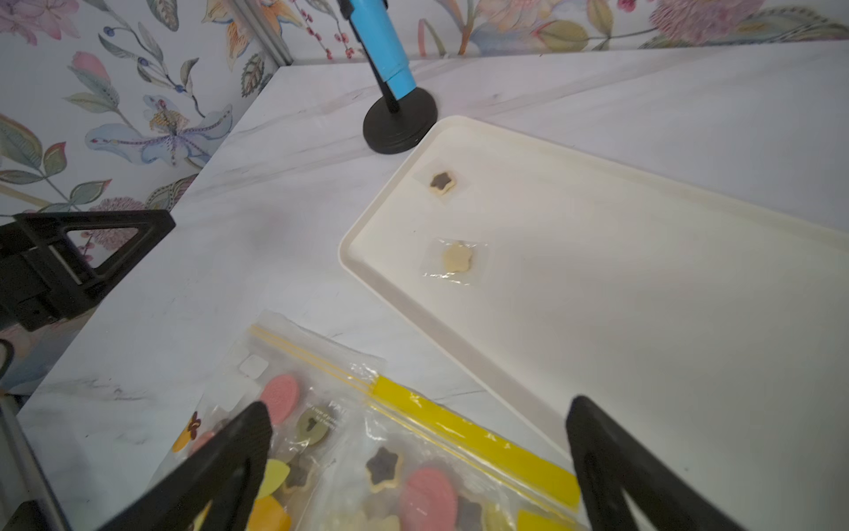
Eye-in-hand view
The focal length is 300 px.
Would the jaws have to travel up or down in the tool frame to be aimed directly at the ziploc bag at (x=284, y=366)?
down
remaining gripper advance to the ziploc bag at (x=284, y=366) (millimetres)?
174
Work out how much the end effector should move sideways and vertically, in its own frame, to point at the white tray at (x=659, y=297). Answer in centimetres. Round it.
right by 19 / down by 4
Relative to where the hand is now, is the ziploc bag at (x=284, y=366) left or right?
left
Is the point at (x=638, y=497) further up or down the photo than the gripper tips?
down
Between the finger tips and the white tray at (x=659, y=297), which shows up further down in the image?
the finger tips
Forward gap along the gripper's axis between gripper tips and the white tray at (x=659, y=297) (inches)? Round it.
5
